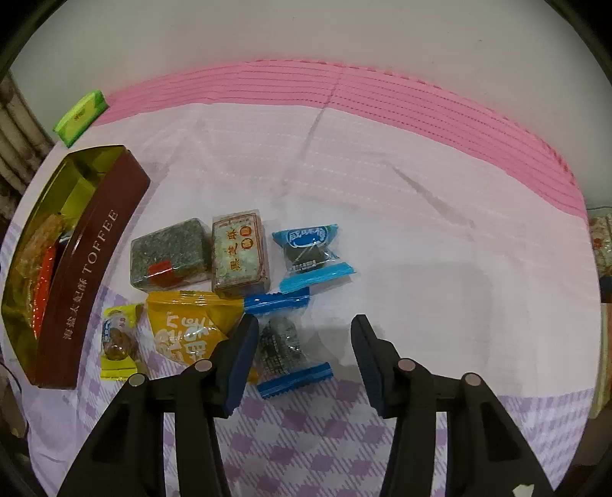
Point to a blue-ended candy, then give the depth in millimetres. (285,340), 118 mm
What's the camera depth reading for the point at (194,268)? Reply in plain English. Its depth is about 130 mm.
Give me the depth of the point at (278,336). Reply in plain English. Roughly 119 mm from the viewpoint.
